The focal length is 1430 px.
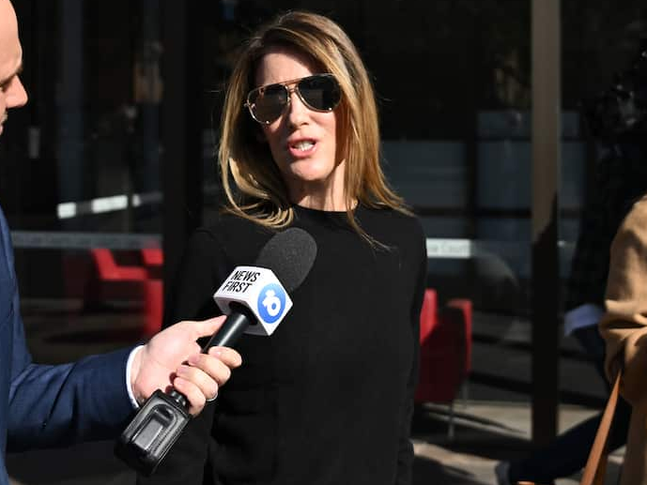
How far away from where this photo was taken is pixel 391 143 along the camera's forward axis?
8.96 metres

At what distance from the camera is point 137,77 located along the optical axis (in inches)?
361

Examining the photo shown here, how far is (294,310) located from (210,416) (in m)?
0.26

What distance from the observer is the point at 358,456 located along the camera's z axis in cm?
280

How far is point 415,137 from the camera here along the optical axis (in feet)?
29.2

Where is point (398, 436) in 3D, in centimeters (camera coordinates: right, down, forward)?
(16, 40, 295)

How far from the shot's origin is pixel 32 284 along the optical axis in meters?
9.36

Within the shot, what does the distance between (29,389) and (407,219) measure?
0.96 metres

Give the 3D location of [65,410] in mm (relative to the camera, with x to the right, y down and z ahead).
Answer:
(-450, 293, 2482)

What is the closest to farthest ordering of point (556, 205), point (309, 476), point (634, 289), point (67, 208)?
point (309, 476) < point (634, 289) < point (556, 205) < point (67, 208)

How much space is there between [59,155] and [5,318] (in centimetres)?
710

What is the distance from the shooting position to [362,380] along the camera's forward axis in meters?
2.83

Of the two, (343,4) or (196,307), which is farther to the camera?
(343,4)

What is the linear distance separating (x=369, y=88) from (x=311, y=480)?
0.87m

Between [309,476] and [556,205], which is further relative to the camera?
[556,205]

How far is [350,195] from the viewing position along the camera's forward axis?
3028 millimetres

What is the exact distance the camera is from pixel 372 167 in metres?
3.06

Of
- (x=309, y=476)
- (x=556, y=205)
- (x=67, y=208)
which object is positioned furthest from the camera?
(x=67, y=208)

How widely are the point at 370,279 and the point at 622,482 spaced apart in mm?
1216

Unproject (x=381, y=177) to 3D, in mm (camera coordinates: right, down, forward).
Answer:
(125, -139, 3087)

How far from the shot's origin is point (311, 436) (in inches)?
108

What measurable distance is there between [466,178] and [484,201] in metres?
0.18
